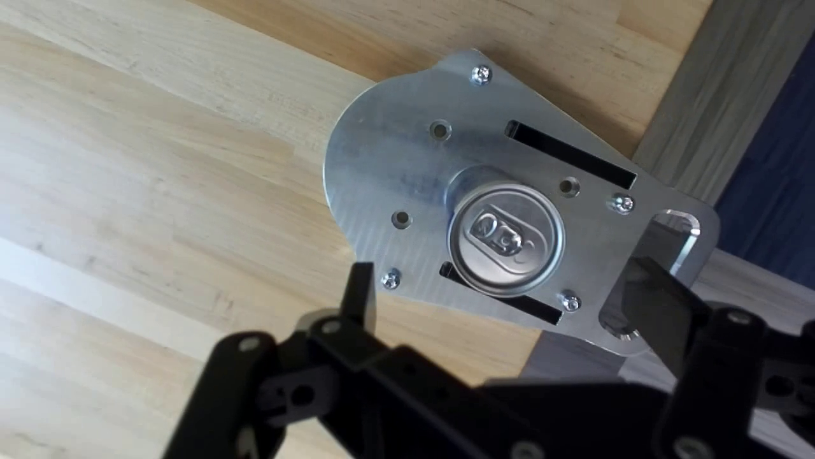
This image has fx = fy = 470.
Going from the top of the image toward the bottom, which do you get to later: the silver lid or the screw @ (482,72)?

the silver lid

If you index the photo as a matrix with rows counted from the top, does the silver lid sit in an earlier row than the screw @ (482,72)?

no

